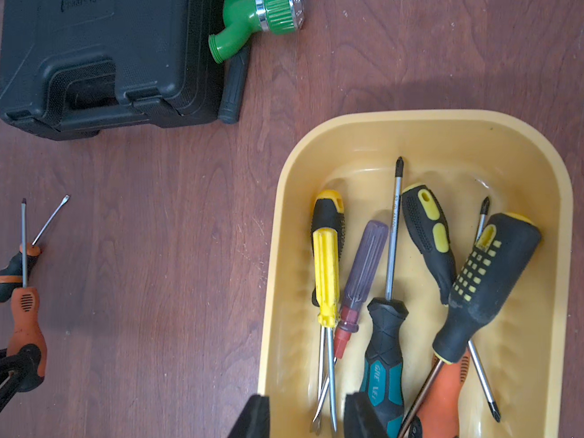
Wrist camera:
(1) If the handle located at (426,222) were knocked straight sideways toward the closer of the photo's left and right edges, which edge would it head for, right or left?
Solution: Right
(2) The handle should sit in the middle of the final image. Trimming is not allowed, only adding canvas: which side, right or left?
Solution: Right
